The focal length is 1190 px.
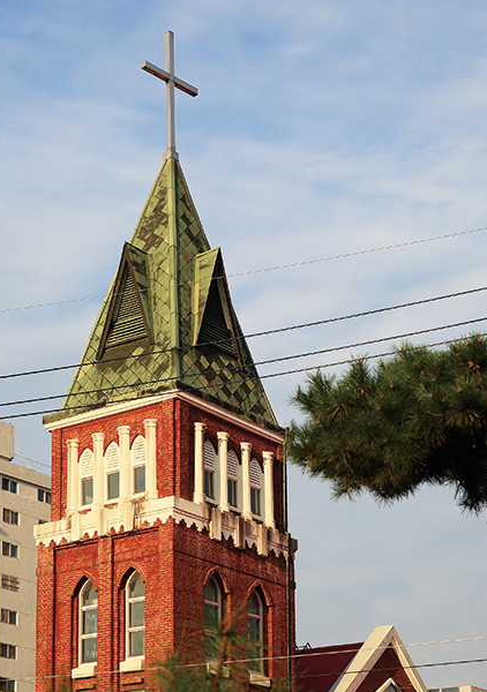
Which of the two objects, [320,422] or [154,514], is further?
[154,514]

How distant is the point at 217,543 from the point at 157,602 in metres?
2.64

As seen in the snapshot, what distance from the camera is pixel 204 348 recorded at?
33407 millimetres

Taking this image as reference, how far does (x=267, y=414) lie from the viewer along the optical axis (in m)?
35.0

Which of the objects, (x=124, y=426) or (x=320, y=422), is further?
(x=124, y=426)

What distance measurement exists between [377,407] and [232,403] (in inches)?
690

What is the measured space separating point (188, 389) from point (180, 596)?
5541 mm

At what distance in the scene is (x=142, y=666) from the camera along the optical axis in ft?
94.0

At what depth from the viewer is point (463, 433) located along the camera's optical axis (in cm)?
1591

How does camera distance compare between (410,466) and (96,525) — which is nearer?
(410,466)

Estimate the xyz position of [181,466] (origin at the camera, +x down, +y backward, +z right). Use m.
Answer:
(3.13, -30.80, -1.60)

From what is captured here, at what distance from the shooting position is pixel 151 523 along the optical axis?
30130 millimetres

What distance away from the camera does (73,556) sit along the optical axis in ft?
104

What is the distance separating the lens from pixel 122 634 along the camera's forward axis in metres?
29.9

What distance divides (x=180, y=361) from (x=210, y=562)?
17.8 ft

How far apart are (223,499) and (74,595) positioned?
4693mm

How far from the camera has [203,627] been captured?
6.50 meters

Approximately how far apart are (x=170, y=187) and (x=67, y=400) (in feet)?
23.7

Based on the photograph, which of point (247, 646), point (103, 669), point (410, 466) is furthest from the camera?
point (103, 669)

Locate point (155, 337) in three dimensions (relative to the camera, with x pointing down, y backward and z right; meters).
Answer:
(-0.24, -33.13, -2.46)

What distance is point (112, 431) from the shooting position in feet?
106

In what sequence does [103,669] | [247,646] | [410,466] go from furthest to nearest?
[103,669] → [410,466] → [247,646]

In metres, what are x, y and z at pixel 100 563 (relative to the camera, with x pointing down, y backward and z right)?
(5.65, -30.79, -3.70)
